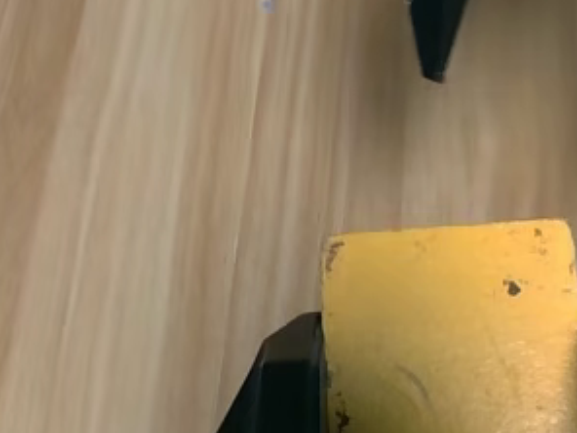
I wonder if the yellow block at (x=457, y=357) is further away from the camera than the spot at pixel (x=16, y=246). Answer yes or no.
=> no
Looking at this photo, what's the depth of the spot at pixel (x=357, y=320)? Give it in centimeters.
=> 11.7 centimeters
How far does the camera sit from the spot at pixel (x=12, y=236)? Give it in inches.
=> 11.5 inches
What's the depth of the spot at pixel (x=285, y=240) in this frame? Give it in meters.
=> 0.277 meters
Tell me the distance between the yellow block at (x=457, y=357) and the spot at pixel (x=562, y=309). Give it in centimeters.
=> 1.7 centimeters
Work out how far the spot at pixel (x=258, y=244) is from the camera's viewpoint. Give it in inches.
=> 10.9 inches
